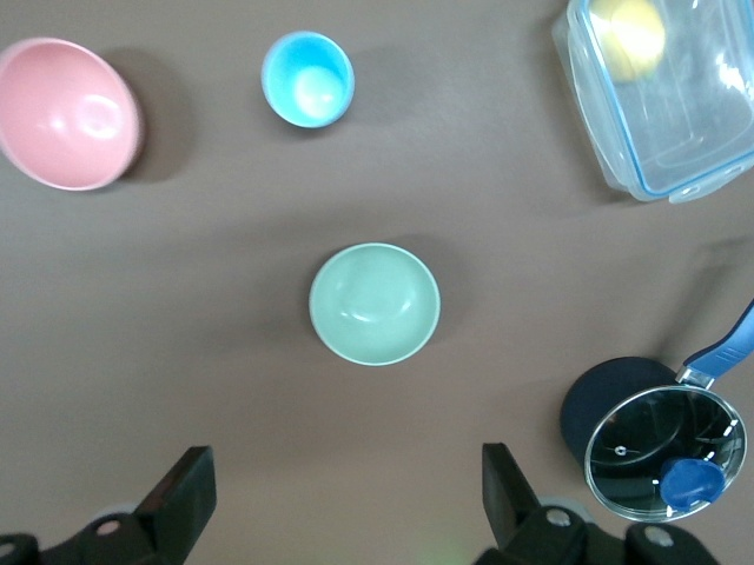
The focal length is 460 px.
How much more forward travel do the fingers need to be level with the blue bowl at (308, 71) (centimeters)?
32.2
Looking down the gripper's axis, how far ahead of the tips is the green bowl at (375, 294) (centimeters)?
36.5
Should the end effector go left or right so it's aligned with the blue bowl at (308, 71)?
left
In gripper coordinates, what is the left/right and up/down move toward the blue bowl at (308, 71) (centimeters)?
5.8 left and 23.8 up
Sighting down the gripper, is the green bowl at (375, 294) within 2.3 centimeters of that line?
Yes.
